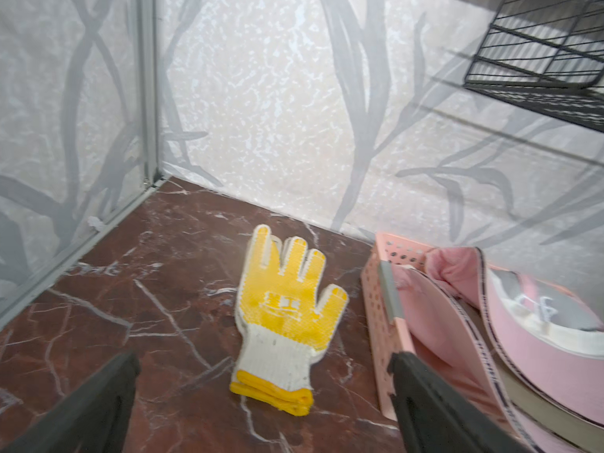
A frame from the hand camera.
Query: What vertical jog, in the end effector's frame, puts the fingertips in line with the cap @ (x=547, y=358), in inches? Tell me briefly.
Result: Move 5.9 inches down.
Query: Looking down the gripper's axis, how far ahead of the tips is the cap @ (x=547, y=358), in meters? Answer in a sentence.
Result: To be level with the cap @ (x=547, y=358), the gripper must still advance 0.114 meters.
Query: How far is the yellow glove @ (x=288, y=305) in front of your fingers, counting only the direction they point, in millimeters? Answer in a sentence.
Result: For the fingertips to be even with the yellow glove @ (x=288, y=305), the arm must advance 187 millimeters.
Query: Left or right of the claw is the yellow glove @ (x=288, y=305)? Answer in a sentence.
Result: Relative to the gripper, the yellow glove @ (x=288, y=305) is on the right.
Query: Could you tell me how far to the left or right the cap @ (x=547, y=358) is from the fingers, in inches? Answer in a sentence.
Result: With respect to the gripper tips, the lateral displacement of the cap @ (x=547, y=358) is 11.3 inches right.
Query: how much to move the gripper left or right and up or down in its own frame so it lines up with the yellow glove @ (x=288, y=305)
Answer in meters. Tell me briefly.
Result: Move 0.033 meters right and 0.155 meters down.
